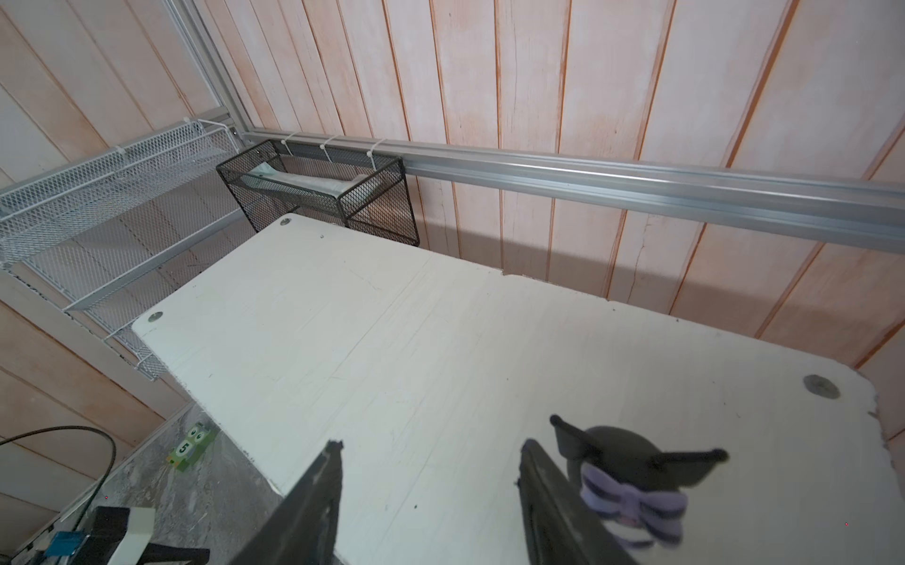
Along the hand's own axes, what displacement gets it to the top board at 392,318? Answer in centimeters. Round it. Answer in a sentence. In the end effector's frame, the offset from the fingertips to the top board at 392,318 is 3 cm left, 5 cm down and 15 cm forward.
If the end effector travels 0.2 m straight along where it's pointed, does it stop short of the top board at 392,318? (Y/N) N.
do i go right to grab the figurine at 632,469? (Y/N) Y.
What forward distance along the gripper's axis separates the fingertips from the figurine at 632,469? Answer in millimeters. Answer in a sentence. Looking down the gripper's axis, the fingertips are behind the figurine at 632,469 by 7 mm.
